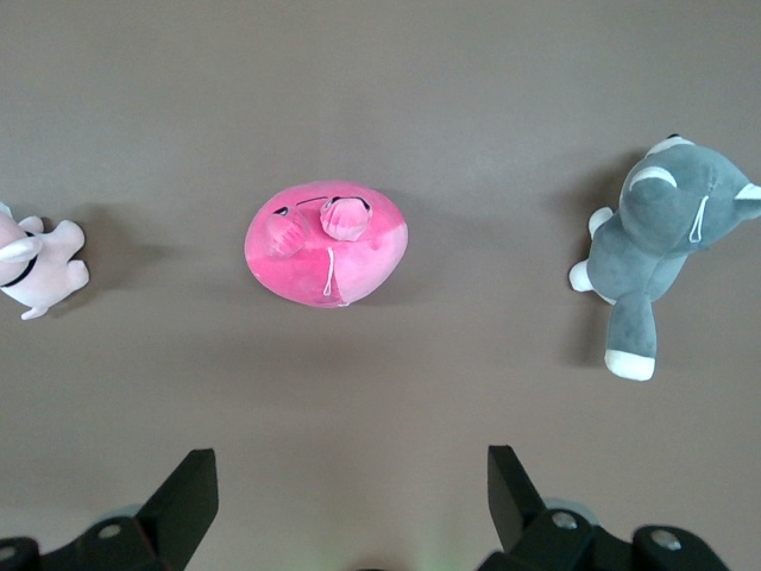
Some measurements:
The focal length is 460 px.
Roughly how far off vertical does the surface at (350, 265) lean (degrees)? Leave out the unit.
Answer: 55
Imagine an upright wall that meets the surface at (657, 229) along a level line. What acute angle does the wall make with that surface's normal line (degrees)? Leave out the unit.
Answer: 50
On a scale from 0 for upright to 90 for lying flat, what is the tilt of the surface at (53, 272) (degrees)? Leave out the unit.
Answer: 11
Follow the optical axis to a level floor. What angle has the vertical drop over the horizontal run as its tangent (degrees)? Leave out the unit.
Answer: 80
